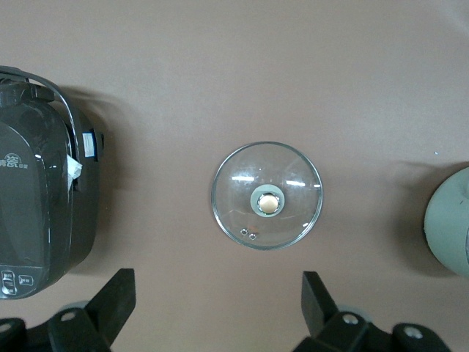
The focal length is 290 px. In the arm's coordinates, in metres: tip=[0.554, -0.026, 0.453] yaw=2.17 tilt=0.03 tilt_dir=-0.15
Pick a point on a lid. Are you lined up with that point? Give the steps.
Lid: pixel (267, 186)
Spot straight below the gripper: (236, 184)
Error right in the picture ≈ 0.064 m
Error up in the picture ≈ -0.002 m
Picture right, in the arm's axes = (cos(yaw), sin(yaw)) = (cos(2.17), sin(2.17)) = (-0.564, 0.826)
Picture up, in the arm's axes = (-sin(yaw), cos(yaw)) = (-0.826, -0.564)
Move = error right × picture right + error up × picture up = 0.064 × (-0.564, 0.826) + (-0.002) × (-0.826, -0.564) = (-0.034, 0.054) m
New position = tip + move = (0.554, -0.026) + (-0.034, 0.054) = (0.520, 0.028) m
Length of the move = √((-0.034)² + 0.054²) = 0.064 m
Lined up (within 0.02 m)? 0.064 ≥ 0.02, so no
